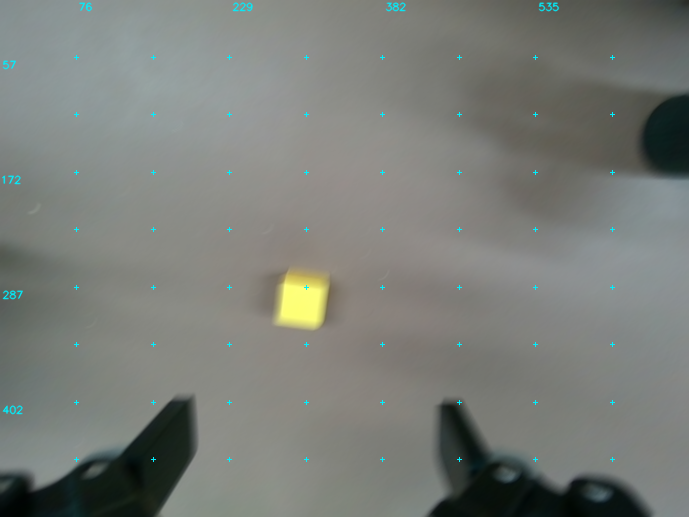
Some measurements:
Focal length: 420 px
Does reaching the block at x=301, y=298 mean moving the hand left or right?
Left, judging by the image.
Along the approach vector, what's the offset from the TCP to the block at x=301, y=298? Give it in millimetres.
300 millimeters along the approach axis.
